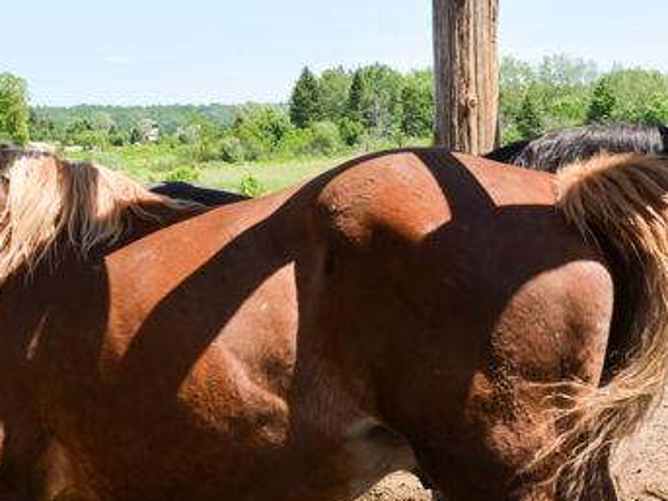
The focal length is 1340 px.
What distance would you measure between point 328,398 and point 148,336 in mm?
515

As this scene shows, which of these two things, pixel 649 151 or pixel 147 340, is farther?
pixel 649 151

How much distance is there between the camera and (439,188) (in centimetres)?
349

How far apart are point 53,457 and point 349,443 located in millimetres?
881

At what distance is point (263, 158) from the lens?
185 ft

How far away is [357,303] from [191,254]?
51 cm

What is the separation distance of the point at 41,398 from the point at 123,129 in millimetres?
72285

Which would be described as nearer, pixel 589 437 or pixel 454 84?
pixel 589 437

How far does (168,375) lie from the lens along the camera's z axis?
11.8 ft

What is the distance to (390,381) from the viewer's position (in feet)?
11.4

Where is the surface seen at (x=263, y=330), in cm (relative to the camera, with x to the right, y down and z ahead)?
(-19, 21, 353)

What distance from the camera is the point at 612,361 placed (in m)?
3.64

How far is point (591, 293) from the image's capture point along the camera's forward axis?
11.2 feet

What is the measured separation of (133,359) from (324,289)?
22.2 inches

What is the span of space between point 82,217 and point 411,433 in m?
1.18

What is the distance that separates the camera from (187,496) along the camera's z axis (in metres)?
3.73

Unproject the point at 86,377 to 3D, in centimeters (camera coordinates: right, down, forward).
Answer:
(-68, 35, 369)

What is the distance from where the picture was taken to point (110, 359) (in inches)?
144

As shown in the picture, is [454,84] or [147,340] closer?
[147,340]

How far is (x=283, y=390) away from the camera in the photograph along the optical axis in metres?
3.55

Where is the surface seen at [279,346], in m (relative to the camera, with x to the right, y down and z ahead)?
(-0.14, 0.25, 3.53)
